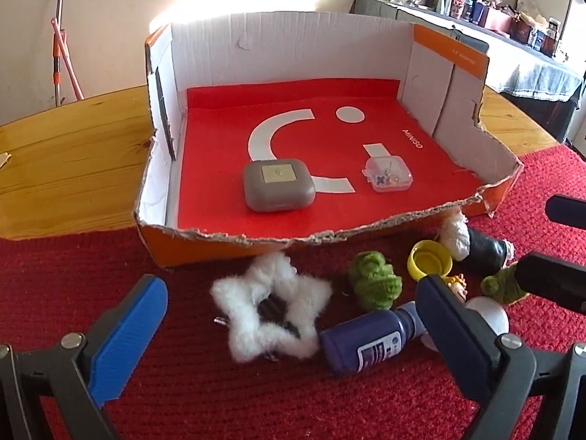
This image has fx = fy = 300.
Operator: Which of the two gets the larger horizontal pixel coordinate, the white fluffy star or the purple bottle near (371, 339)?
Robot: the purple bottle
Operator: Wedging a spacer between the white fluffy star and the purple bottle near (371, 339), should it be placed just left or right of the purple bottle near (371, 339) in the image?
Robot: left
